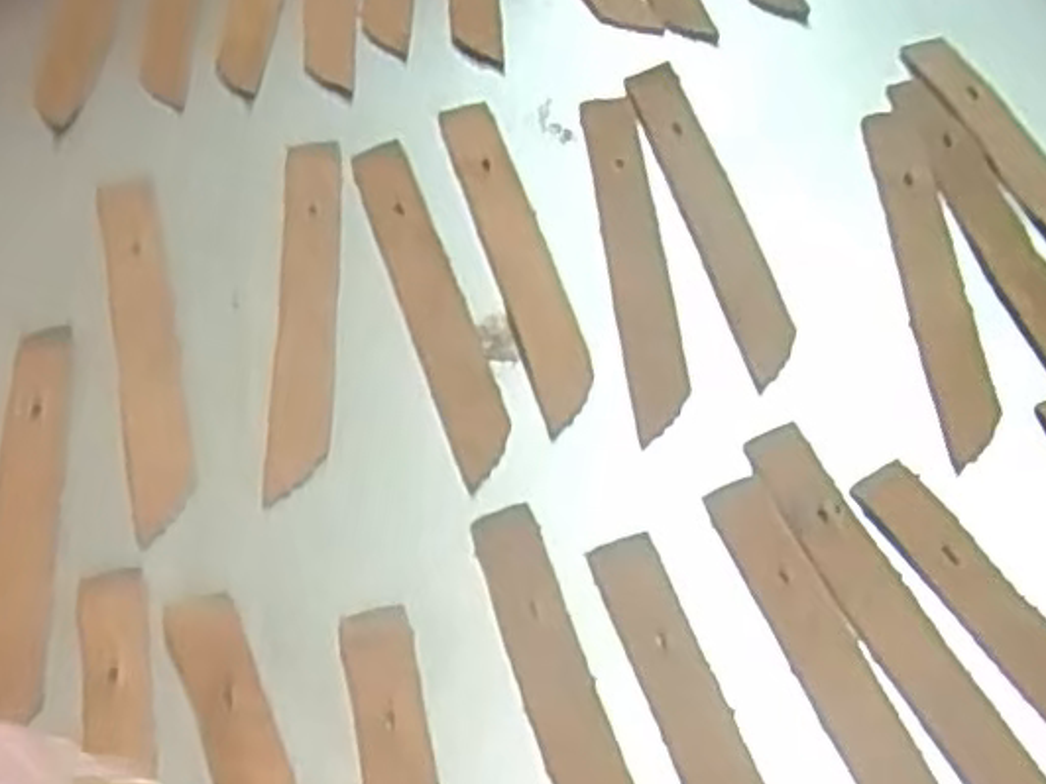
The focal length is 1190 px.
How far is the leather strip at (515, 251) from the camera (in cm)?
35.2
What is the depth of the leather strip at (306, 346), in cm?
34.5
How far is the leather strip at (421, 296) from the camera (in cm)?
34.5
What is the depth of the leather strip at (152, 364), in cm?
33.8
